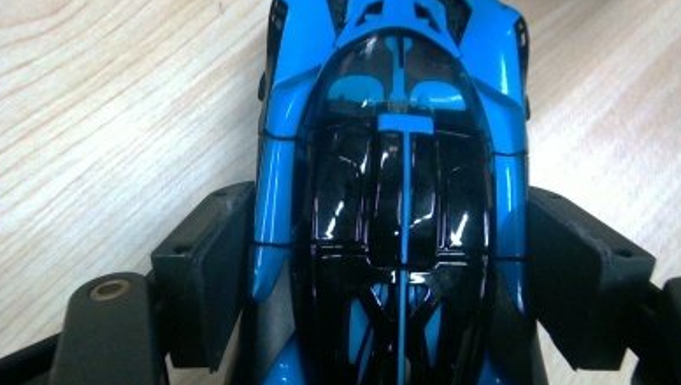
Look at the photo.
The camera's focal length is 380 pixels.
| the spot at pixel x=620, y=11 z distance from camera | 13 centimeters |
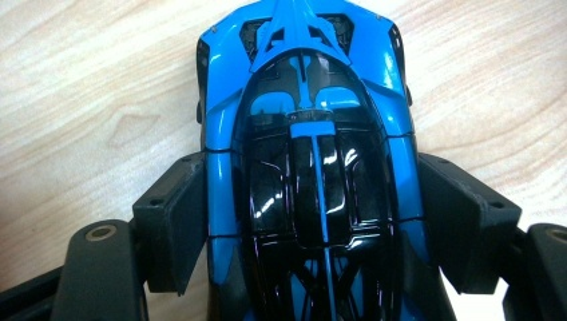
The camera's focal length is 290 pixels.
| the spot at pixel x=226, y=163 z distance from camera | 8 centimeters |
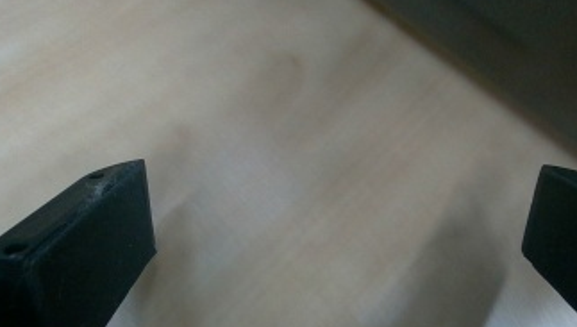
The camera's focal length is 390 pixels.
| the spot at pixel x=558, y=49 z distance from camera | 13 centimeters |
